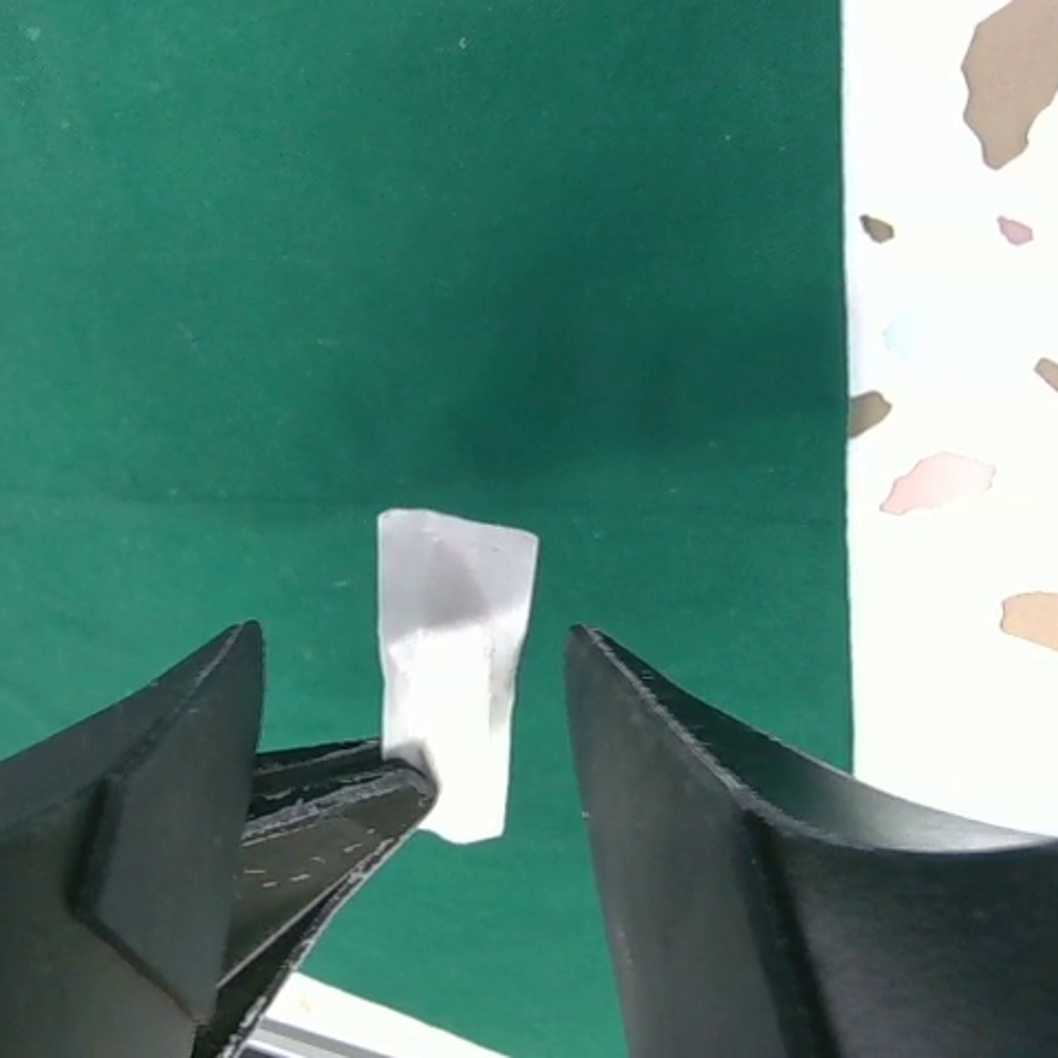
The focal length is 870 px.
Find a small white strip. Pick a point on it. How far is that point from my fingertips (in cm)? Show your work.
Where the fingertips would meet: pixel (412, 647), depth ~ 14.9 cm
Small white strip: pixel (452, 640), depth ~ 13.5 cm
Ahead = object depth - fingertip depth = 13.5 - 14.9 = -1.4 cm
Right of the fingertips ~ 0.6 cm
Down from the fingertips ~ -0.3 cm
Distance = sqrt(ahead**2 + right**2 + down**2) = sqrt((-1.4)**2 + 0.6**2 + (-0.3)**2) = 1.6 cm
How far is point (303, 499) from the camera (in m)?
0.245
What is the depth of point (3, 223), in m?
0.239
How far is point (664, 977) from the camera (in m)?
0.091
